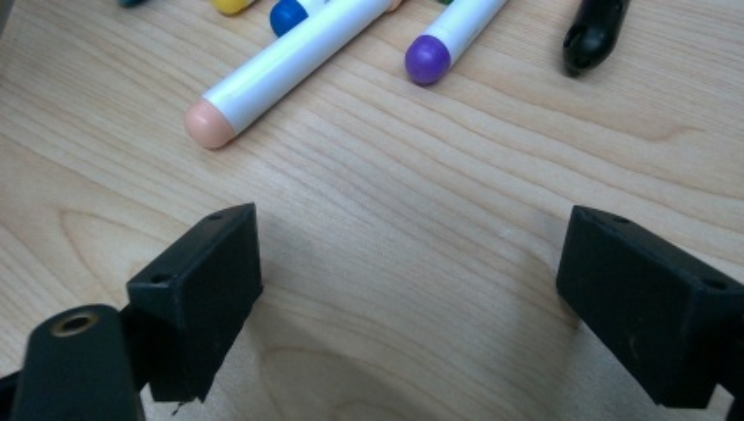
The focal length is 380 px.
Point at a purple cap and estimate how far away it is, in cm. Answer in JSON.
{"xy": [429, 58], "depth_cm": 12.5}
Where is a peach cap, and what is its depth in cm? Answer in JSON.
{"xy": [211, 123], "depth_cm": 11.4}
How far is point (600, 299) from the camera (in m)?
0.076
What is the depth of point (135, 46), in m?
0.146
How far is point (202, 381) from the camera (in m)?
0.065
